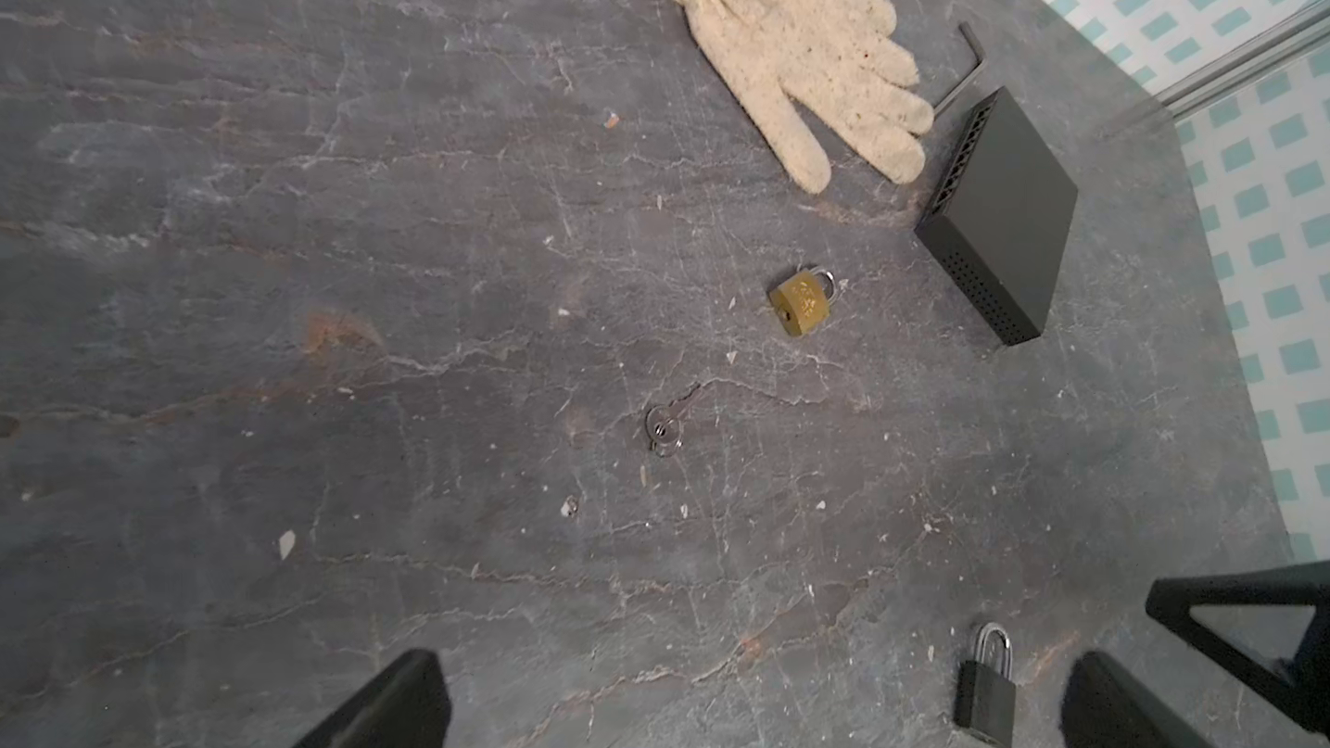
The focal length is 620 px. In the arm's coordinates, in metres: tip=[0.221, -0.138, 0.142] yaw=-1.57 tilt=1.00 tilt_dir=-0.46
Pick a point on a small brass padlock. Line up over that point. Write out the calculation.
Small brass padlock: at (804, 297)
Spot straight below the gripper: (500, 651)
Gap right in the image ≈ 0.119 m
Gap up in the image ≈ 0.141 m
Image right, in the arm's axes = (cos(yaw), sin(yaw)) = (cos(-1.57), sin(-1.57)) = (0.001, -1.000)
Image up, in the arm's axes = (-sin(yaw), cos(yaw)) = (1.000, 0.001)
Move = gap right × image right + gap up × image up = 0.119 × (0.001, -1.000) + 0.141 × (1.000, 0.001) = (0.141, -0.119) m
Target = tip + move = (0.221, -0.138) + (0.141, -0.119) = (0.362, -0.257) m
Length of the move = √(0.141² + (-0.119)²) = 0.185 m
Lined up before moving (within 0.02 m)? 0.185 ≥ 0.02, so no
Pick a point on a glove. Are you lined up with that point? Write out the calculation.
Glove: at (791, 35)
Spot straight below the gripper: (500, 651)
Gap right in the image ≈ 0.118 m
Gap up in the image ≈ 0.299 m
Image right, in the arm's axes = (cos(yaw), sin(yaw)) = (cos(-1.57), sin(-1.57)) = (0.001, -1.000)
Image up, in the arm's axes = (-sin(yaw), cos(yaw)) = (1.000, 0.001)
Move = gap right × image right + gap up × image up = 0.118 × (0.001, -1.000) + 0.299 × (1.000, 0.001) = (0.299, -0.118) m
Target = tip + move = (0.221, -0.138) + (0.299, -0.118) = (0.520, -0.256) m
Length of the move = √(0.299² + (-0.118)²) = 0.321 m
Lined up (within 0.02 m)? 0.321 ≥ 0.02, so no
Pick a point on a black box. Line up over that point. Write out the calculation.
Black box: at (994, 224)
Spot straight below the gripper: (500, 651)
Gap right in the image ≈ 0.266 m
Gap up in the image ≈ 0.222 m
Image right, in the arm's axes = (cos(yaw), sin(yaw)) = (cos(-1.57), sin(-1.57)) = (0.001, -1.000)
Image up, in the arm's axes = (-sin(yaw), cos(yaw)) = (1.000, 0.001)
Move = gap right × image right + gap up × image up = 0.266 × (0.001, -1.000) + 0.222 × (1.000, 0.001) = (0.222, -0.266) m
Target = tip + move = (0.221, -0.138) + (0.222, -0.266) = (0.443, -0.404) m
Length of the move = √(0.222² + (-0.266)²) = 0.346 m
Lined up before moving (within 0.02 m)? 0.346 ≥ 0.02, so no
